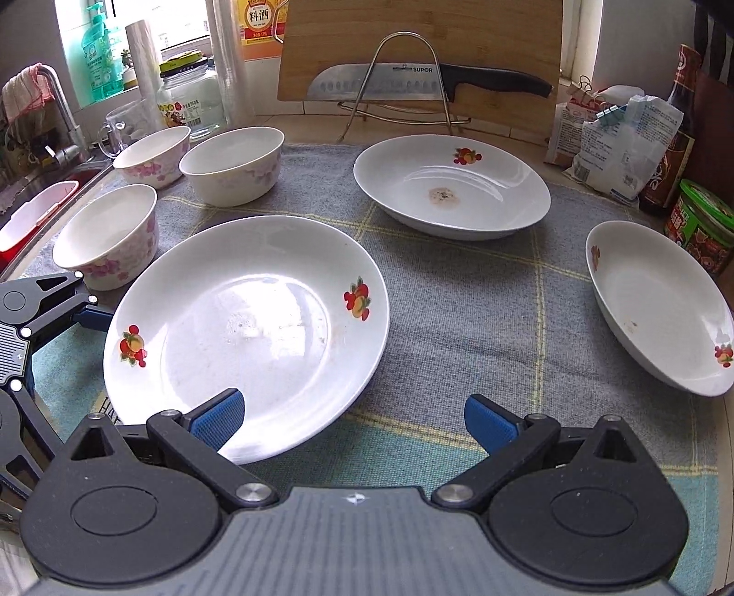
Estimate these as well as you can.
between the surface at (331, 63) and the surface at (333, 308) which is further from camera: surface at (331, 63)
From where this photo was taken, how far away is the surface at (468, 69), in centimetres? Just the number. 29
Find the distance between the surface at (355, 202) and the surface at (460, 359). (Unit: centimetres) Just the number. 18
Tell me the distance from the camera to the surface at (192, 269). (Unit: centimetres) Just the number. 23
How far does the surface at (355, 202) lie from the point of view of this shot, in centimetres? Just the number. 30
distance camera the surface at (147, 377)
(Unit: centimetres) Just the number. 18
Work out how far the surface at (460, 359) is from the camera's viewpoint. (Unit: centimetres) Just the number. 20
